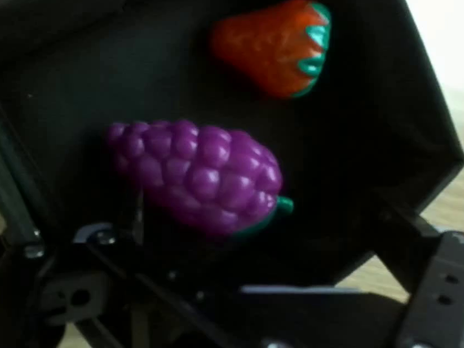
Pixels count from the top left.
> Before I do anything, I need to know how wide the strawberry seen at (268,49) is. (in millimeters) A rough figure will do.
46 mm.
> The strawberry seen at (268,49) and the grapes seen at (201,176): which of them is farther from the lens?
The strawberry.
